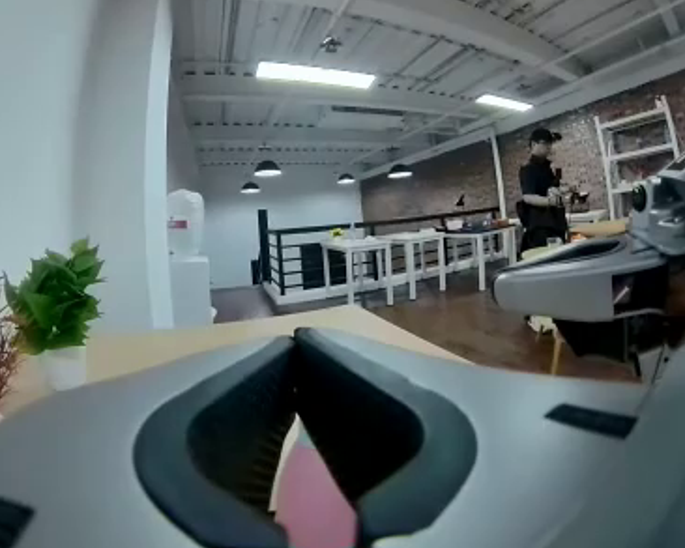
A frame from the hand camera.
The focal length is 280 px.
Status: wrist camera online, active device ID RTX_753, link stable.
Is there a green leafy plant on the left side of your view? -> Yes, there is.
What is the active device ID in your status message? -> The active device ID is RTX_753.
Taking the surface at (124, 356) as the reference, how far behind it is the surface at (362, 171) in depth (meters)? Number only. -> 4.22
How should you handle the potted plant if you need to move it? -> Grip it gently by its white pot and keep it upright, without squeezing the leaves.
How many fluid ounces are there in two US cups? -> 16 fluid ounces
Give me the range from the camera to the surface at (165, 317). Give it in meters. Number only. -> 1.32
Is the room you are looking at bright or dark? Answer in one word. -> Bright
